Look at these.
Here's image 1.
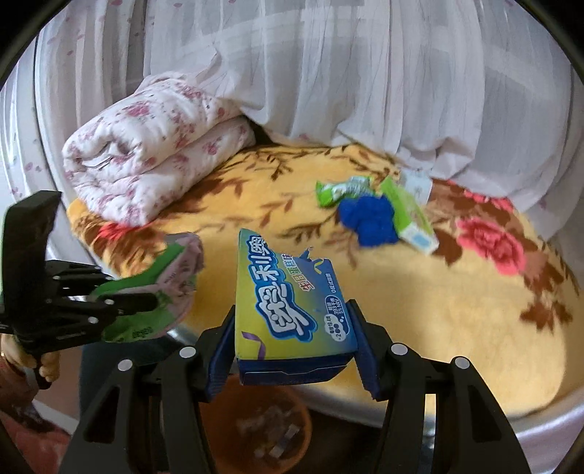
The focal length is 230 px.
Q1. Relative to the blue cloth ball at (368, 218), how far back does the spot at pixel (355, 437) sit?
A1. 0.081 metres

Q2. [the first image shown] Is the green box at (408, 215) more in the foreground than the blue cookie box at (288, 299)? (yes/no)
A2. No

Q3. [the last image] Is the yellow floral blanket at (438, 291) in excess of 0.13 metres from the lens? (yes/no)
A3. Yes

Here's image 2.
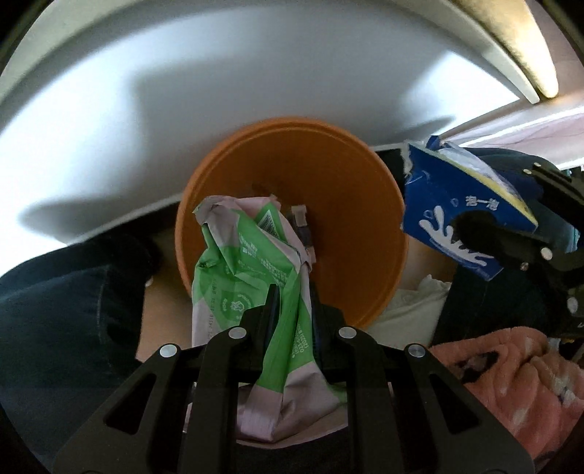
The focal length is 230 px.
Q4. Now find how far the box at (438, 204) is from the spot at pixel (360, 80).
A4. 0.149 metres

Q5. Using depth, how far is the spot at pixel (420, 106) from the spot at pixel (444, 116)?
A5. 0.105 metres

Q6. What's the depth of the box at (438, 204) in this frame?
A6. 0.096 metres

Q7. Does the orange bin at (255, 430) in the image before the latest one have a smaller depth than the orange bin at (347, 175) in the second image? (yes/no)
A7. No

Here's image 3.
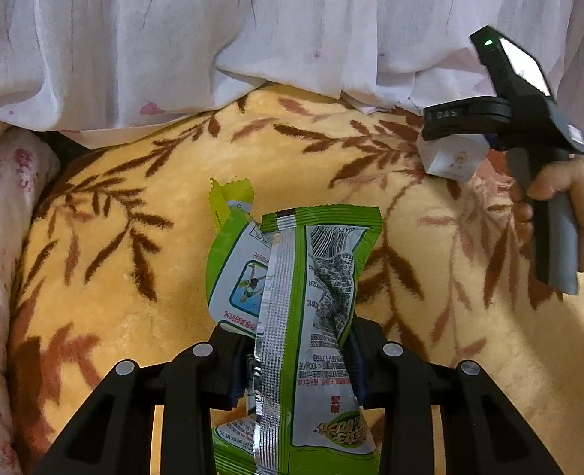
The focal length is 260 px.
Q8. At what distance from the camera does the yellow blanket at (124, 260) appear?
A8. 0.202 metres

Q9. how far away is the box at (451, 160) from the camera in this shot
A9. 0.242 metres

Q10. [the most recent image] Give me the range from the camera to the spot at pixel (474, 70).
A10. 0.292 metres

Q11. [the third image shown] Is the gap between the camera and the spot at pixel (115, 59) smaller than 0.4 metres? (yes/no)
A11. Yes

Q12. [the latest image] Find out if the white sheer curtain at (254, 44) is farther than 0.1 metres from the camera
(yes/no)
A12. Yes

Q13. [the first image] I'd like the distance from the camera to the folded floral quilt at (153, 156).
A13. 0.377 metres

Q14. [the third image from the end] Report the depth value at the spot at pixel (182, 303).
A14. 0.196 metres

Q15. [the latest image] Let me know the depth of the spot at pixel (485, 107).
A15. 0.136 metres

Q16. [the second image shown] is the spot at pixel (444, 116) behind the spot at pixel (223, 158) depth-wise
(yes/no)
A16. Yes

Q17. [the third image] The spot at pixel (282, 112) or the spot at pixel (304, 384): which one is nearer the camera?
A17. The spot at pixel (304, 384)

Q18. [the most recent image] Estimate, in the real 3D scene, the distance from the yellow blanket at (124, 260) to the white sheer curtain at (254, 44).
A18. 0.303 metres

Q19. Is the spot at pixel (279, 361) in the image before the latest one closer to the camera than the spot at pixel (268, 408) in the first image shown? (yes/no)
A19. Yes

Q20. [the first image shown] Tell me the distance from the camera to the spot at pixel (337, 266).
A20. 0.309 metres

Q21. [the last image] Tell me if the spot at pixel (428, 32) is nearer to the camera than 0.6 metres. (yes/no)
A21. Yes

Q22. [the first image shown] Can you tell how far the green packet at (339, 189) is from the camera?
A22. 0.404 metres

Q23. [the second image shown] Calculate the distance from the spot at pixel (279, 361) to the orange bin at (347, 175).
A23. 0.256 metres

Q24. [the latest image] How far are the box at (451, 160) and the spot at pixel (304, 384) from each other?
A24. 0.277 metres

